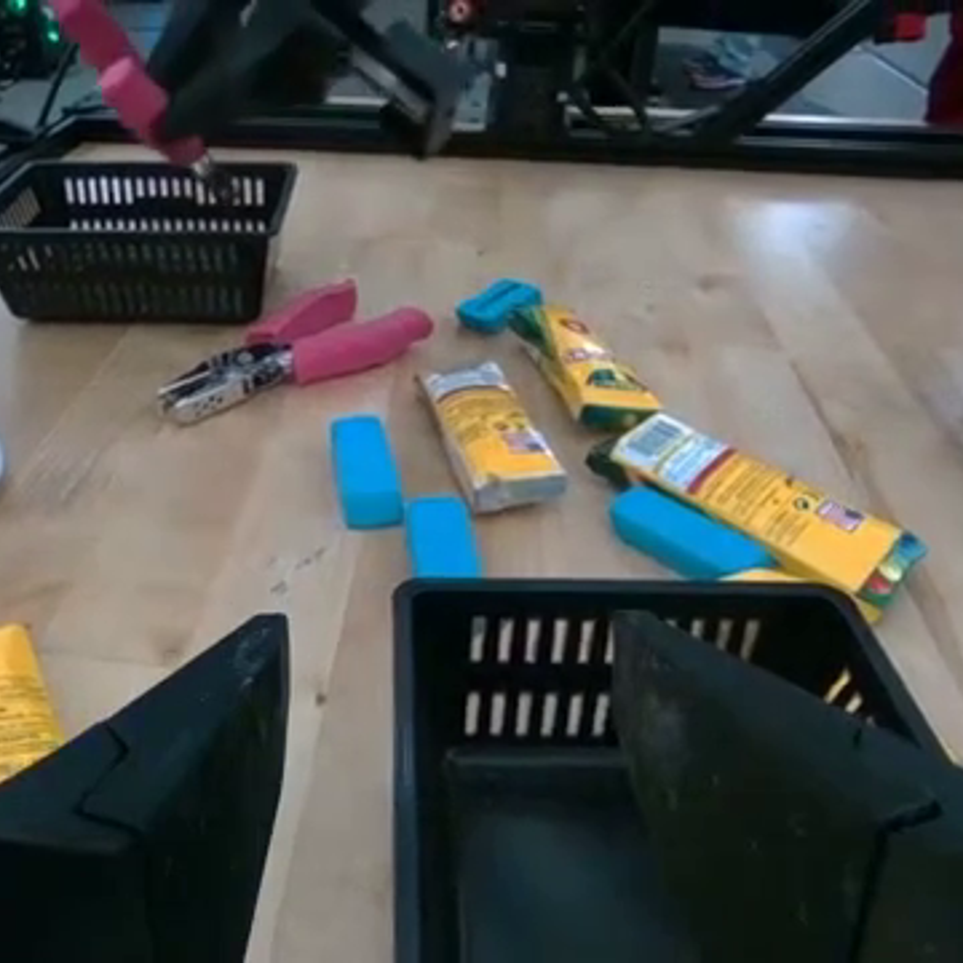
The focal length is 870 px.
### To get my fingers lined up with the yellow crayon pack at (835, 547), which way and how far do I move sideways?
(a) left: 14.9 centimetres (b) right: 14.9 centimetres
(b) right: 14.9 centimetres

### my fingertips and the pliers at (308, 349), less than 60 centimetres apart?
(a) No (b) Yes
(b) Yes

### vertical gripper-frame offset to the black tray at (528, 884)?
(a) down: 11.0 centimetres (b) up: 11.0 centimetres
(a) down: 11.0 centimetres

### Distance the end effector must still advance to come level with the yellow crayon pack at (835, 547)?
(a) 11.3 centimetres (b) 7.4 centimetres (c) 17.3 centimetres (d) 4.8 centimetres
(c) 17.3 centimetres

### how far ahead along the gripper direction is the black tray at (528, 884)
(a) 7.3 centimetres (b) 3.4 centimetres
(a) 7.3 centimetres

